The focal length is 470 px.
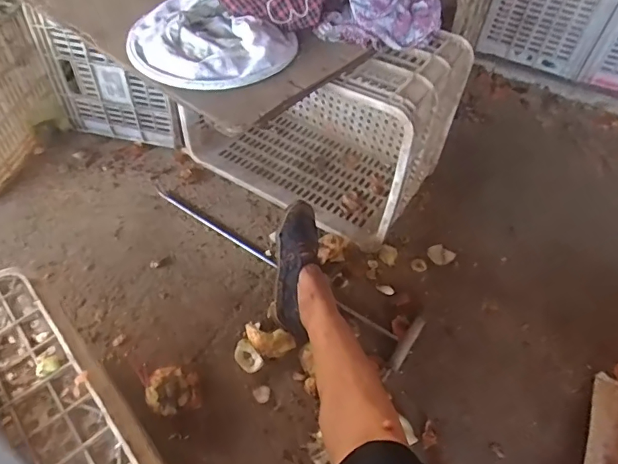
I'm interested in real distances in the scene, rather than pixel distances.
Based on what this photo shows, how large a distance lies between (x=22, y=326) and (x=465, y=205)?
33.32 inches

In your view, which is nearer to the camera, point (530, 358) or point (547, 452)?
point (547, 452)

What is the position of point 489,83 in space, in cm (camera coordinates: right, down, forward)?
(50.2, -41.6, 133.3)

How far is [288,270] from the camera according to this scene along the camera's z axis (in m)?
0.884

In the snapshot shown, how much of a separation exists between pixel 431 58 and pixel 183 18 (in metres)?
0.412

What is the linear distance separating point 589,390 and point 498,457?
0.212 m

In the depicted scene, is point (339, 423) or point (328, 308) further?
point (328, 308)

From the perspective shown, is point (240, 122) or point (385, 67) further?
point (385, 67)

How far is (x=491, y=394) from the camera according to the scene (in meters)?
0.757

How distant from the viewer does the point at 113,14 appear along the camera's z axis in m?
0.804

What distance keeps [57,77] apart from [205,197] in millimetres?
396

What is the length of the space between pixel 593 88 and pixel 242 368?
1.148 metres

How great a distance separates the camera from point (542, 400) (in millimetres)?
766

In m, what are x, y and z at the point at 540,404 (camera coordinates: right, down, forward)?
(0.366, 0.274, 0.761)

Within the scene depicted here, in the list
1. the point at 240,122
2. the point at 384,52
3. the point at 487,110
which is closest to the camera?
the point at 240,122

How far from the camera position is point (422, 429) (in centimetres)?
72.3

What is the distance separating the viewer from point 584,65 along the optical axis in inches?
48.57

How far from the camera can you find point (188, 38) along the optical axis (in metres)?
0.709

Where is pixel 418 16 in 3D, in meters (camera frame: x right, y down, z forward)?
(0.185, -0.365, 0.801)

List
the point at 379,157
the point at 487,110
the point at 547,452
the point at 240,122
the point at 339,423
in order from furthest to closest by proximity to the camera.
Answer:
the point at 487,110
the point at 379,157
the point at 547,452
the point at 240,122
the point at 339,423

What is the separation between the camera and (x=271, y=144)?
3.648ft

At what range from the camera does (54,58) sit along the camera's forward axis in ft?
3.038

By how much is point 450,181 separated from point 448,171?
0.024 m
